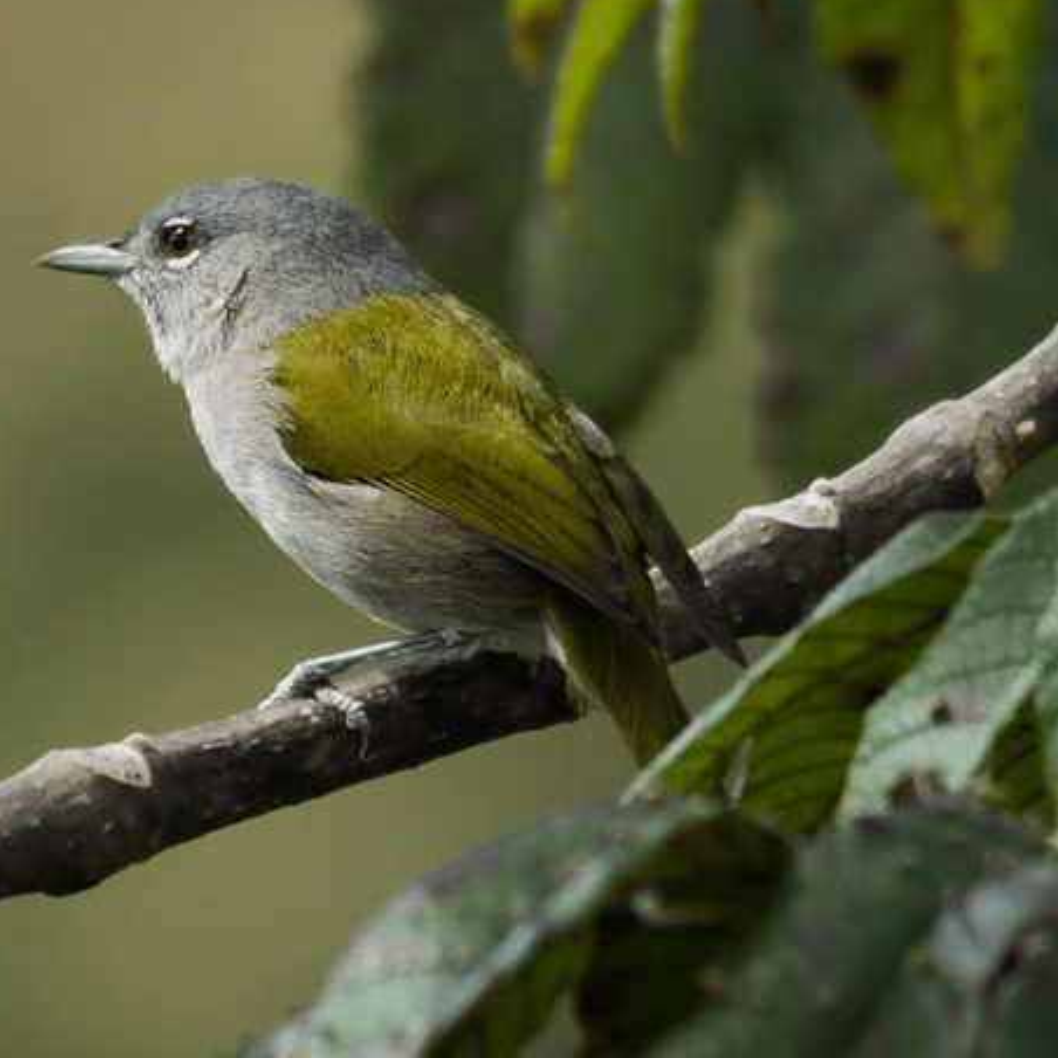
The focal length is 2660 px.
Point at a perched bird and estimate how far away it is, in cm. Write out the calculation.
Pixel: (403, 448)
Opposite edges: (150, 216), (684, 708)
Apparent size = √((684 - 150)² + (708 - 216)²) = 726 px
Real size ≈ 10.2 cm
Distance = focal length × real size / apparent size = 2660 × 10.2 / 726 = 37.4 cm
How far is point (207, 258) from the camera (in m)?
0.444
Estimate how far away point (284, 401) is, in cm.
38.6
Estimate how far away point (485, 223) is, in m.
0.368
